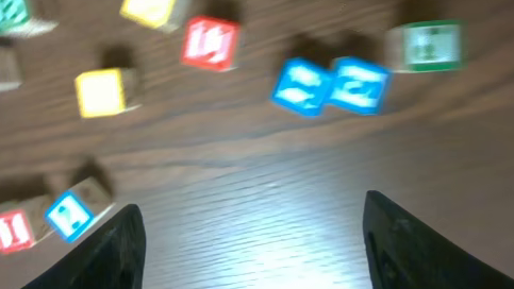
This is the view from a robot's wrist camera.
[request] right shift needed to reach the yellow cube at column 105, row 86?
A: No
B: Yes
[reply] A
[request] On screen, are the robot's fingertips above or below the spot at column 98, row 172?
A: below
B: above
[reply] A
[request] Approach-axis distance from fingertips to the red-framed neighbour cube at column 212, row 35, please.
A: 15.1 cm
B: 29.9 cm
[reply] A
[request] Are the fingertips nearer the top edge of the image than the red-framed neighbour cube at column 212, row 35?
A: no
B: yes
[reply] A
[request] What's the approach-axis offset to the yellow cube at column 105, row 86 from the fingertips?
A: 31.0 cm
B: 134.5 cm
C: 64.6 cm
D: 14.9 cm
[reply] D
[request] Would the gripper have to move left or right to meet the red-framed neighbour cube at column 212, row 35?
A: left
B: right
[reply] A
